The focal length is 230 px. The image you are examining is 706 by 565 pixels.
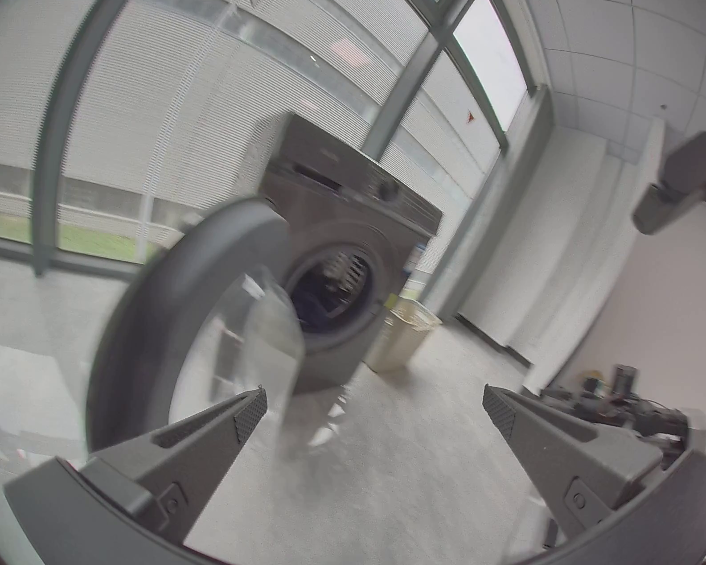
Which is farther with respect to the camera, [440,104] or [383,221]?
[440,104]

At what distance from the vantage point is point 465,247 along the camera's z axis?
2.092m

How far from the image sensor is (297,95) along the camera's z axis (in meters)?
0.902

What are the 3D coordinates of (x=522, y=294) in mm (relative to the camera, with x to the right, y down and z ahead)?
(1981, 161, 2307)

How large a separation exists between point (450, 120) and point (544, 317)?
8.020ft

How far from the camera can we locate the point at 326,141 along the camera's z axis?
16.22 inches

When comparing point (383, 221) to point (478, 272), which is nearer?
point (383, 221)

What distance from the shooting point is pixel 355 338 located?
0.831m

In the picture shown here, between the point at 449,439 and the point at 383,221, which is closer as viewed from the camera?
the point at 383,221

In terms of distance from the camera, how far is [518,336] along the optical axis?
243.8cm

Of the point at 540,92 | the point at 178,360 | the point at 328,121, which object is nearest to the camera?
the point at 178,360

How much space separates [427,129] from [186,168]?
4.694ft

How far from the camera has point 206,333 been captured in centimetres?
17.7

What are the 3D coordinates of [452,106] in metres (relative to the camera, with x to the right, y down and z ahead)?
(0.698, -1.268, 1.314)

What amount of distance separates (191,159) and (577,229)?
3.518 meters

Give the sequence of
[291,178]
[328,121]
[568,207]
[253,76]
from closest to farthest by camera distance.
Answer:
[291,178] → [253,76] → [328,121] → [568,207]

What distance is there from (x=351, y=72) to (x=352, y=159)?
3.196ft

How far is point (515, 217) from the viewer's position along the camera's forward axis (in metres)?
2.372

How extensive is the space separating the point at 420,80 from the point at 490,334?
2701 mm

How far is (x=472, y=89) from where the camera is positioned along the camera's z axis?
1302mm

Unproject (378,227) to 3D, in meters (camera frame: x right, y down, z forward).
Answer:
(0.066, -0.146, 0.603)

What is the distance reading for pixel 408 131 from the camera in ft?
4.113

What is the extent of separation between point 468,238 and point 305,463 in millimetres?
2188
